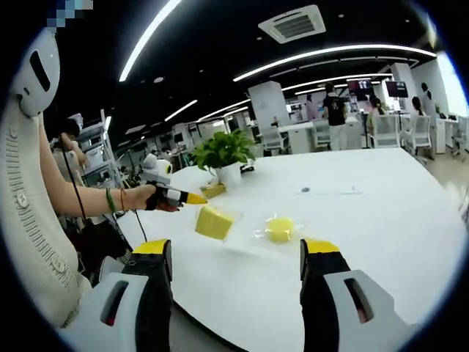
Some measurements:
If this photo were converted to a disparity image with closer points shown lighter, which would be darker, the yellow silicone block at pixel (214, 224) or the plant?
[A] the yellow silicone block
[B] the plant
B

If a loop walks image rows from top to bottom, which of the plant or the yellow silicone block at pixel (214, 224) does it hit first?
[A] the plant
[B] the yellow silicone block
A

